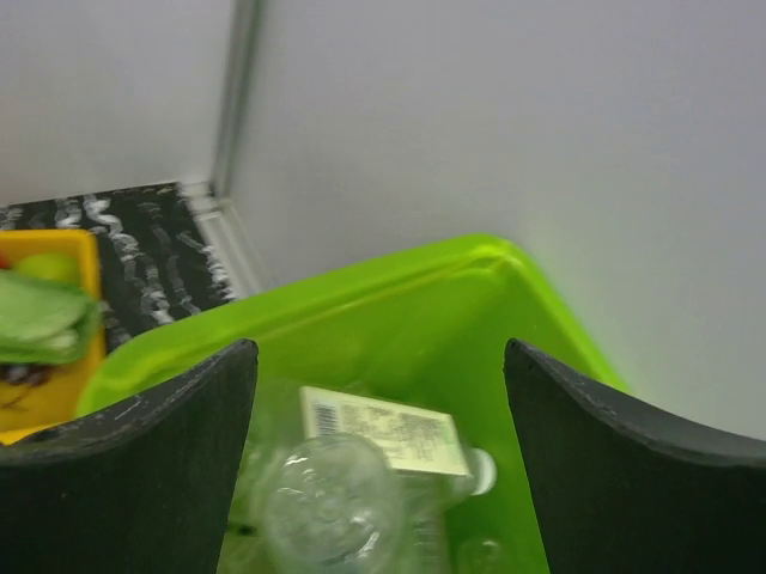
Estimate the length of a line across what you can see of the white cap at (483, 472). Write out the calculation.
Physical size ≈ 3.4 cm
Edge pixels: (483, 493), (485, 451)
Size in pixels = sqrt((485 - 483)^2 + (493 - 451)^2) = 42 px
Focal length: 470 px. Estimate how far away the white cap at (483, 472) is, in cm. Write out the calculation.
Depth = focal length * physical size / size in pixels = 470 * 3.4 / 42 = 38.0 cm
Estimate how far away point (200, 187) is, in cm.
73.9
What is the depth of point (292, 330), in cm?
26.8
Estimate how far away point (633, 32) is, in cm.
26.5
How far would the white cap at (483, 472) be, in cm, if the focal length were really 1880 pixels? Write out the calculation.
Depth = focal length * physical size / size in pixels = 1880 * 3.4 / 42 = 152.2 cm
